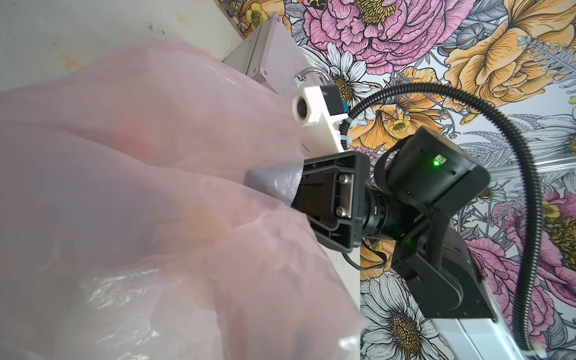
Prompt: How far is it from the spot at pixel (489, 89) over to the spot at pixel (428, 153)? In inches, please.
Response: 24.8

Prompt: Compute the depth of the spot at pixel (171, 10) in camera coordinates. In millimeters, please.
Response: 370

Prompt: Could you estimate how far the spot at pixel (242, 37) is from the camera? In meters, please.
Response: 0.511

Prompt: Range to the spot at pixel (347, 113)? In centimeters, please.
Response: 20.9

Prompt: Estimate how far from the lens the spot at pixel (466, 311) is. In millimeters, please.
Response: 199

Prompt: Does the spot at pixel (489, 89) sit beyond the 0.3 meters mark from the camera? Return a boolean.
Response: true

